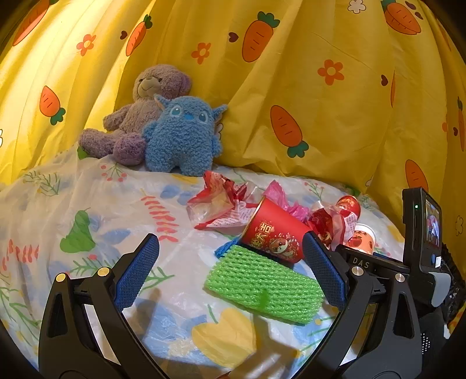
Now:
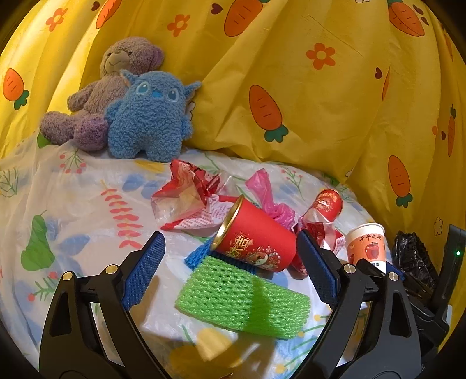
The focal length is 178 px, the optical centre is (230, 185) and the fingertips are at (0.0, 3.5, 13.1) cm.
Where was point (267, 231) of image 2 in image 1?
[285, 222]
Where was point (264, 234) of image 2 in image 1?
[283, 224]
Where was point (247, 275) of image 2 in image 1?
[269, 261]
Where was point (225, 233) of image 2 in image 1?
[250, 224]
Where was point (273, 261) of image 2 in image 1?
[292, 247]
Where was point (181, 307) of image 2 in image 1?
[208, 286]
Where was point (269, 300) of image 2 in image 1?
[287, 282]
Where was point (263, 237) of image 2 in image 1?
[282, 226]
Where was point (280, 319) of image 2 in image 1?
[297, 301]
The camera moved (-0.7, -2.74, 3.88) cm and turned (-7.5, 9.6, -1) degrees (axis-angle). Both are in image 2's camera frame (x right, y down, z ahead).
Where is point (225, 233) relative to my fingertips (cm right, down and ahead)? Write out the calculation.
In image 1: (250, 224)
Lens distortion: small
With the camera's turn undone = (250, 224) rotated by (7.5, -9.6, 1) degrees = (219, 200)
Disparity in y = 200 - 233 = -33 px
Pixels from centre = 200 - 185 = 15 px
Depth = (focal length * move down - pixels from centre * move ahead) / disparity = (178 * (-2.74) - 15 * 3.88) / (-33) = (-487.72 - 58.2) / (-33) = -545.92 / (-33) = 16.5 cm
Right of the camera: about -0.5 cm
Down from the camera: about 4.6 cm
Offset = (right, down, depth) - fingertips = (-0.5, 4.6, 16.5) - (0.0, 3.5, 13.1) = (-0.5, 1.1, 3.4) cm
Between the fingers? no
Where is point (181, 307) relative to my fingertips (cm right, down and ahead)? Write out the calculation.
In image 1: (208, 286)
Lens distortion: too large to triangulate
Depth: about 12.5 cm
Right of the camera: about -4.4 cm
Down from the camera: about 10.7 cm
Offset = (right, down, depth) - fingertips = (-4.4, 10.7, 12.5) - (0.0, 3.5, 13.1) = (-4.4, 7.2, -0.6) cm
Between the fingers? no
